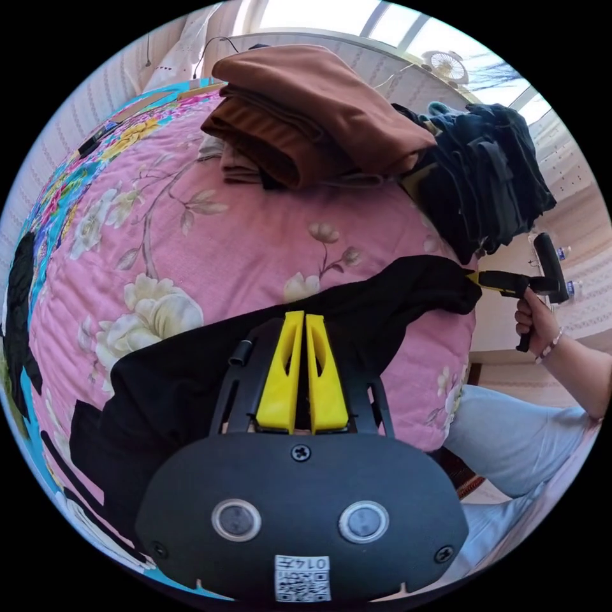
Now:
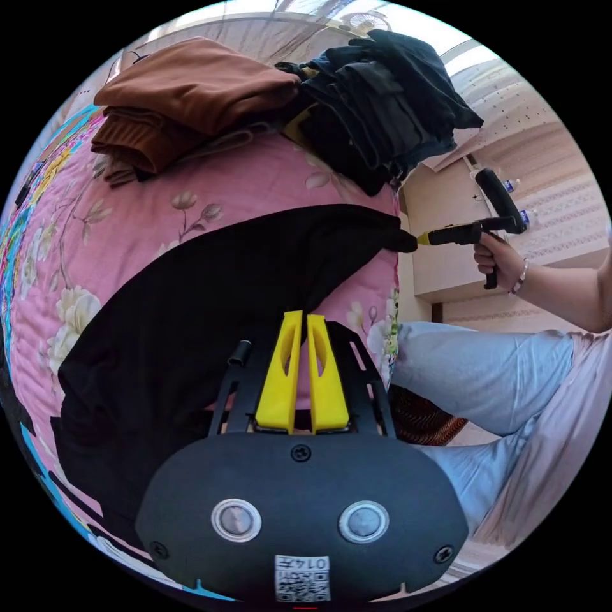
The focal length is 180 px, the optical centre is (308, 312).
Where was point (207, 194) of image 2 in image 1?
[347, 235]
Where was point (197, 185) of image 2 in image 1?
[334, 219]
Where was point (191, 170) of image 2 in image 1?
[325, 199]
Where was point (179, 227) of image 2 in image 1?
[318, 261]
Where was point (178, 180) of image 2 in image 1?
[312, 206]
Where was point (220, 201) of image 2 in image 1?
[359, 247]
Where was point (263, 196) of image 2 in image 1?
[393, 252]
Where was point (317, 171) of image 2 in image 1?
[429, 234]
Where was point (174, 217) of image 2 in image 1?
[312, 247]
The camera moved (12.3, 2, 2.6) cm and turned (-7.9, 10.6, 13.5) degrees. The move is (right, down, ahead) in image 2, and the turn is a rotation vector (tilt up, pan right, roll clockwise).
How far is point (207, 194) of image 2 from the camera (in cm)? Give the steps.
Same point in image 1: (347, 235)
Lens distortion: too large to triangulate
Depth ≈ 20.0 cm
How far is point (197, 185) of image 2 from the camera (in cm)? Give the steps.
Same point in image 1: (334, 219)
Lens distortion: too large to triangulate
Depth ≈ 19.6 cm
